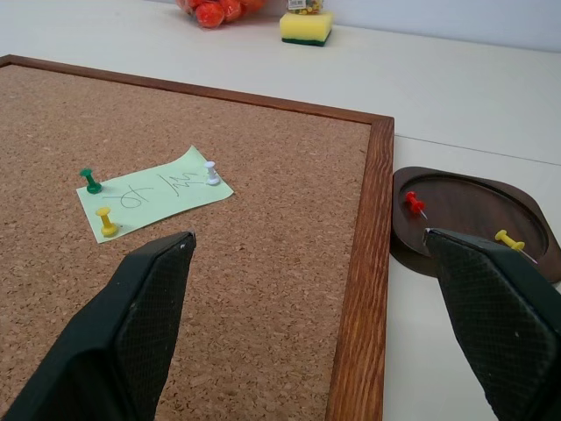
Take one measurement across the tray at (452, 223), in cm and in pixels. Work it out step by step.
Physical size ≈ 9.0 cm
Edge pixels: (391, 220), (550, 228)
Size in the image = √((550 - 391)² + (228 - 220)²) = 159 px
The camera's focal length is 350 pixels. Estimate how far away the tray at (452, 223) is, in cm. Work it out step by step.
Depth = focal length · physical size / size in the image = 350 · 9.0 / 159 = 19.8 cm
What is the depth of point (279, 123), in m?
0.274
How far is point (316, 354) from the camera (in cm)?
12.8
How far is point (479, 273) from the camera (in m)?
0.077
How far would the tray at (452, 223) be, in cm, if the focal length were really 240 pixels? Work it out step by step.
Depth = focal length · physical size / size in the image = 240 · 9.0 / 159 = 13.6 cm
